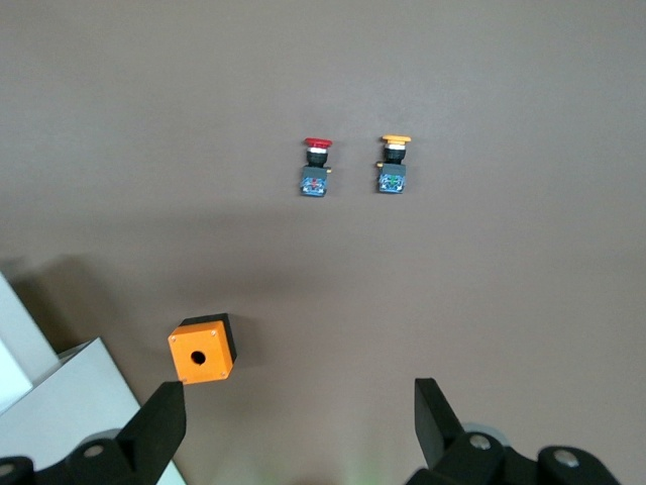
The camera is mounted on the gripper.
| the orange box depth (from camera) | 55.3 centimeters |
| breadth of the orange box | 8.9 centimeters |
